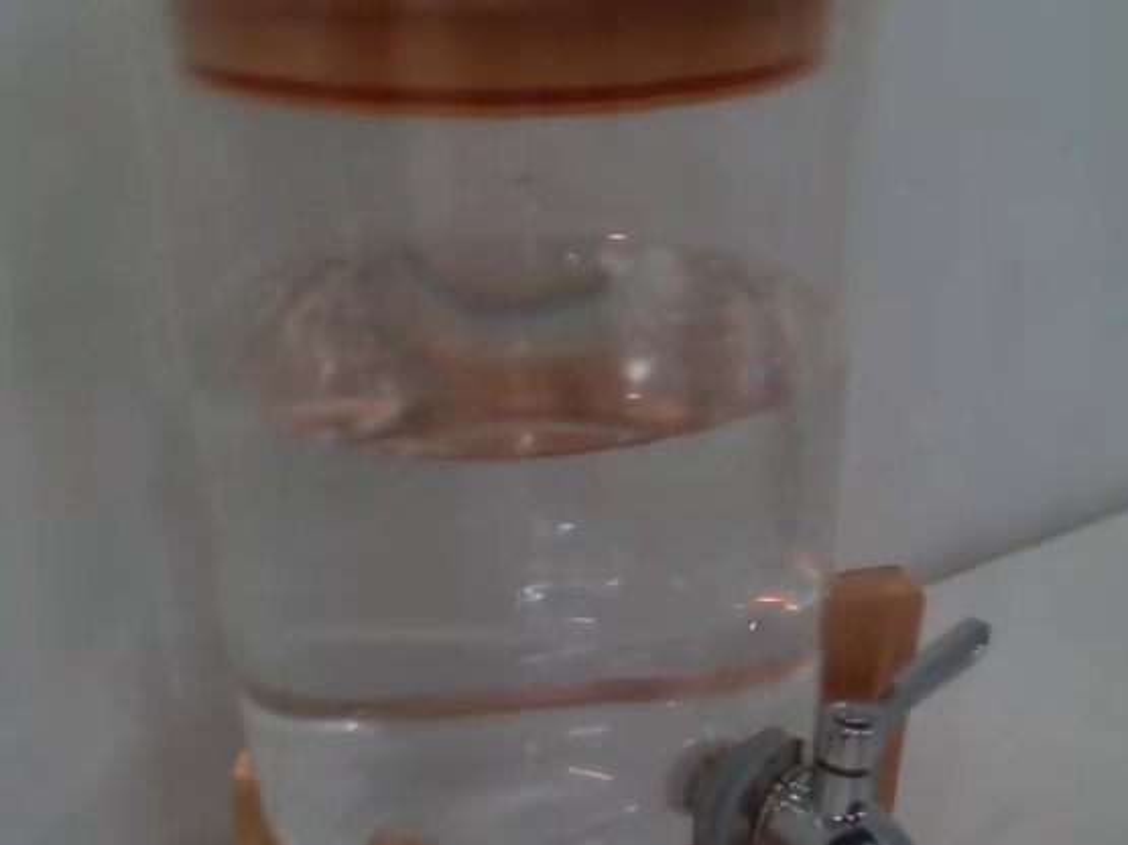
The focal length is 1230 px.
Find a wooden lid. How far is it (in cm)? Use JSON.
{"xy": [377, 55], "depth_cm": 19.7}
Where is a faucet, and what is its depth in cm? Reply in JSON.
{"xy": [783, 807], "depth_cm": 27.0}
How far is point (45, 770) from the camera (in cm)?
39.8
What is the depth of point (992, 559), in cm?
60.5
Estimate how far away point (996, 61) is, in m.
0.486
